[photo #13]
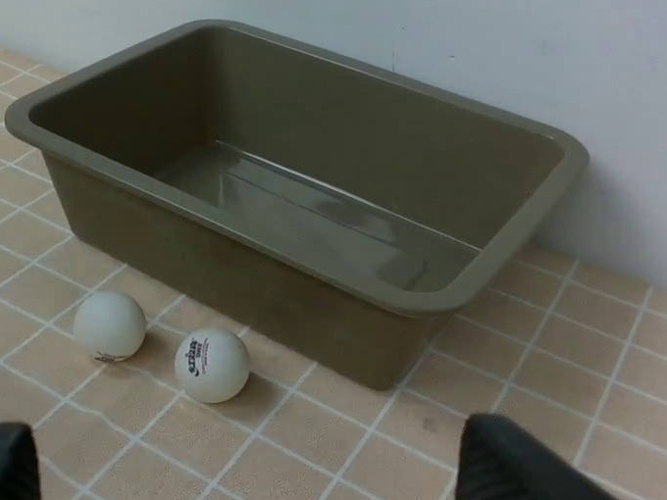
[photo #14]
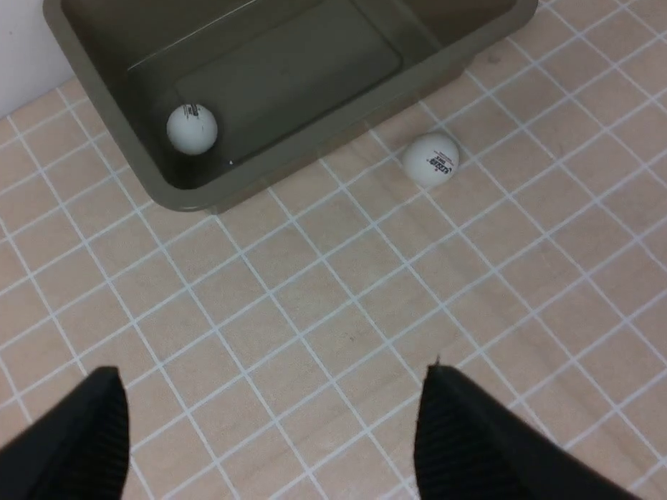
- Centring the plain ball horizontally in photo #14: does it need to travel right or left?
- Right
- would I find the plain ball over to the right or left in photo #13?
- Left
